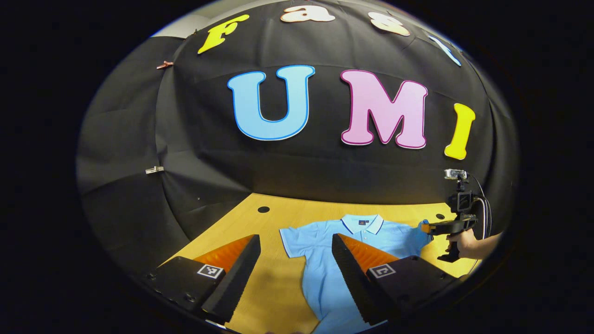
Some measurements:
In camera coordinates, the surface at (197,86) has a depth of 48.2 cm.
Between the surface at (224,105) and the surface at (386,88), the one that lies farther from the camera is the surface at (224,105).
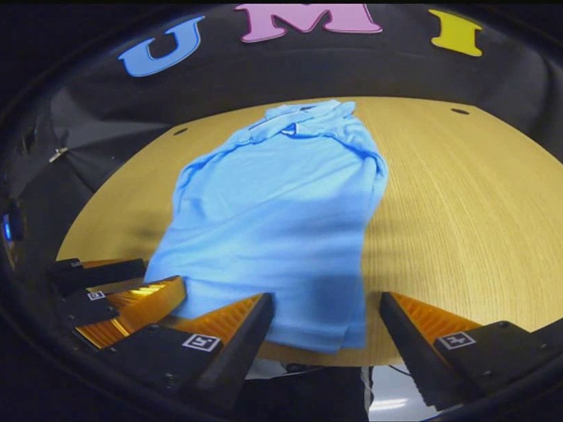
In camera coordinates, the surface at (362,65) has a depth of 47.9 cm.
Between the surface at (213,97) and the surface at (257,201), the one that lies farther from the camera is the surface at (213,97).
